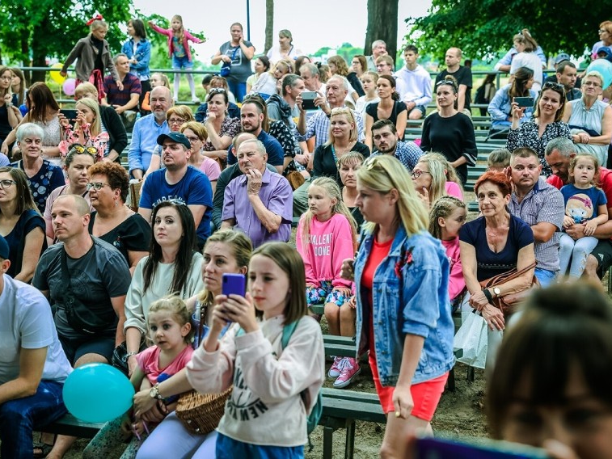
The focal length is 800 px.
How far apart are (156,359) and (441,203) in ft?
7.94

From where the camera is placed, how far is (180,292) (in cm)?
475

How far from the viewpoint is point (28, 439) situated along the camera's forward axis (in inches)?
163

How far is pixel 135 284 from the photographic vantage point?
4915mm

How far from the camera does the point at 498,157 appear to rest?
22.2ft

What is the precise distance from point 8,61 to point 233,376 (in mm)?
28758

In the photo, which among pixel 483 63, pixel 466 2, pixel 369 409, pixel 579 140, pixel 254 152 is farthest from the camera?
pixel 483 63

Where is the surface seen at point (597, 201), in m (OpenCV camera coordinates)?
(2.31, -0.22, 6.36)

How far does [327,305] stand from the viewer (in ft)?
19.0

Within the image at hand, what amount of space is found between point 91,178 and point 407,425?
11.6 ft

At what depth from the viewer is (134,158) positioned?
8.73m

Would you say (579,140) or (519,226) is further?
(579,140)

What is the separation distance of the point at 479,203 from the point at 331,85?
410 cm

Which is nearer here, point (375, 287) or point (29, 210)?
point (375, 287)

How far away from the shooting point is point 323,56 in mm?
14482

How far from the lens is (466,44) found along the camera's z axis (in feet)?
69.3

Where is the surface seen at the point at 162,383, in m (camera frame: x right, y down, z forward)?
(-0.70, 0.74, 3.90)

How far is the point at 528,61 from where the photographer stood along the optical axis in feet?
39.9

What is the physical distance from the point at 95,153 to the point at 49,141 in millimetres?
1276

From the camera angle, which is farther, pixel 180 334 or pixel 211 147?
pixel 211 147

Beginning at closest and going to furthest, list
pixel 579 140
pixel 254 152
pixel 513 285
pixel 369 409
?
pixel 369 409 → pixel 513 285 → pixel 254 152 → pixel 579 140

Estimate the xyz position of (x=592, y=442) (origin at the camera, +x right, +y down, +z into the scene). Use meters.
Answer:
(0.39, 0.29, 1.08)

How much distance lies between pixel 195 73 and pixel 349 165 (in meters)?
8.41
